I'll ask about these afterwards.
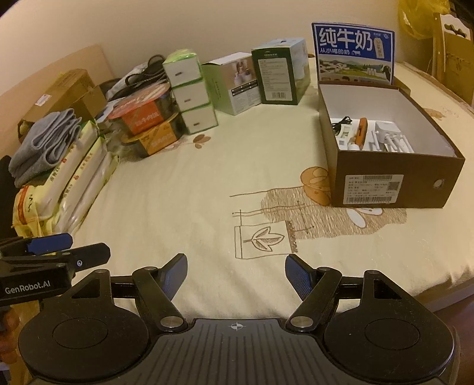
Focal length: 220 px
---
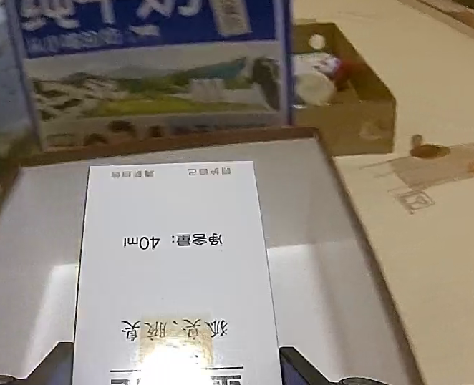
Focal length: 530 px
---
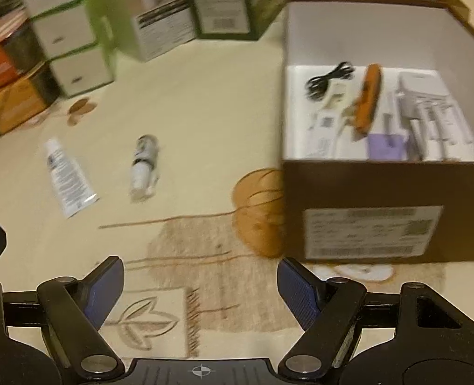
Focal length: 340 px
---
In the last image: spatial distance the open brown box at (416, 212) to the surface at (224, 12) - 50.4 cm
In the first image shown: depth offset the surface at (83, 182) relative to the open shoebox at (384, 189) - 22.3 cm
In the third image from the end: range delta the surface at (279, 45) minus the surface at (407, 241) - 28.2 cm
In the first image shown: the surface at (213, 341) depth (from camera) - 5.0 cm
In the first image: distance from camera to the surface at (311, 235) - 33.5 cm
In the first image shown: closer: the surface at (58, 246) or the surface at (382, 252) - the surface at (58, 246)
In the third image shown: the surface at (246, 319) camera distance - 26.7 cm
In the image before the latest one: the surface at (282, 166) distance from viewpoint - 43.3 cm
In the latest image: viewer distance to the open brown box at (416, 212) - 22.3 cm
